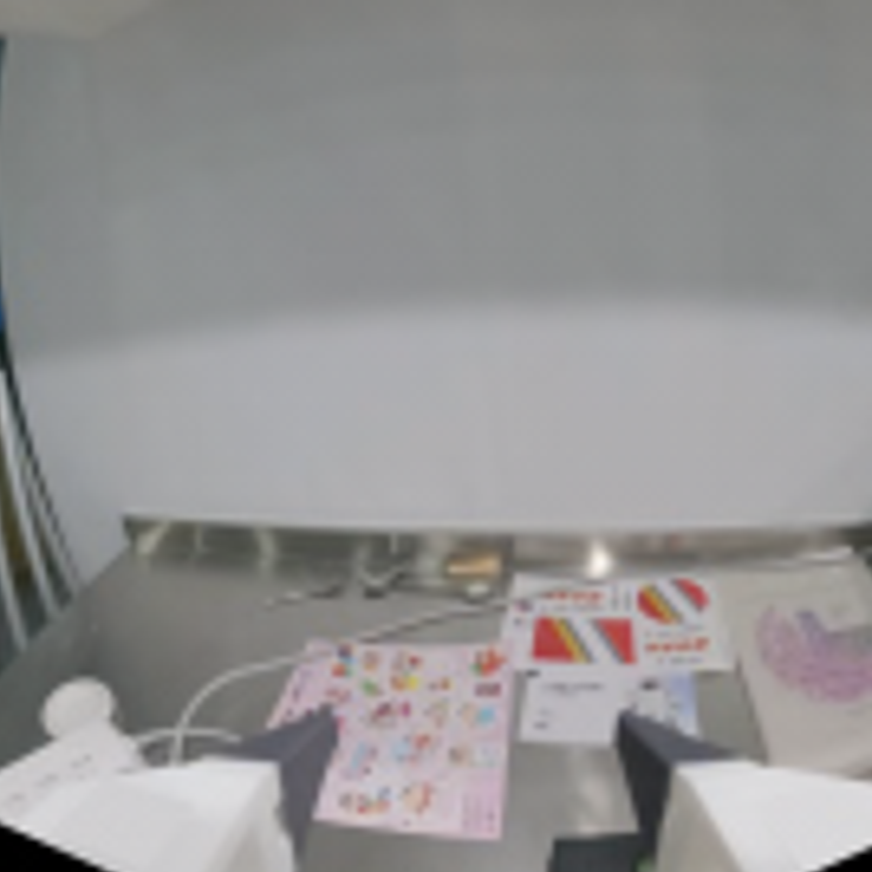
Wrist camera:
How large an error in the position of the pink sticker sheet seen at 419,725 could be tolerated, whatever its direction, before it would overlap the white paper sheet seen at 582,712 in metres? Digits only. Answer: 0.01
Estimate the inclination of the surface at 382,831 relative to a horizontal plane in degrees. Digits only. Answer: 0
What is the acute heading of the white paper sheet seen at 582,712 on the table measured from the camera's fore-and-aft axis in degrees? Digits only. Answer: 81
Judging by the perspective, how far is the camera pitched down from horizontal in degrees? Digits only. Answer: 21
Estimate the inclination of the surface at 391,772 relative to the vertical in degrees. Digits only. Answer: 90
